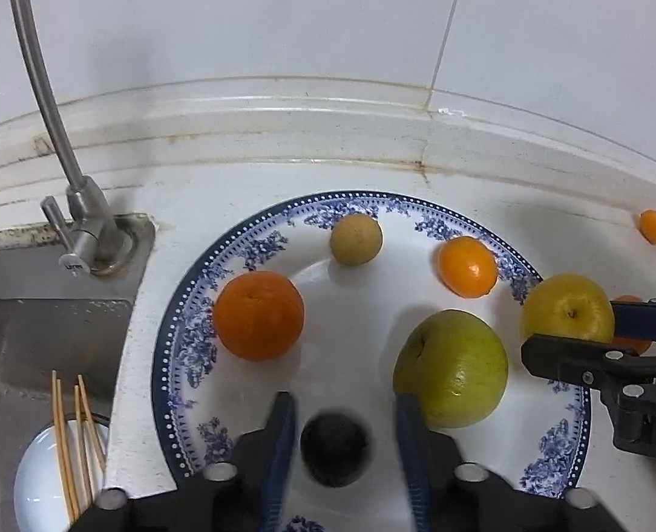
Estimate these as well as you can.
Quick one: depth of the blue-patterned plate located at (181,321) (mm)?
Answer:
About 163 mm
What distance is the smaller orange located at (467,267) from the camera at (mm)?
Answer:
About 183 mm
the depth at the small tan fruit located at (356,239) (mm)?
Answer:
About 192 mm
Verify: the small dark fruit located at (334,449) has smaller depth from the camera than pixel (215,269).
Answer:
Yep
Find out if pixel (327,401) is farther than 300 mm from the camera
Answer:
Nope
Is the camera closer to pixel (474,57) than to pixel (627,249)?
Answer:
Yep
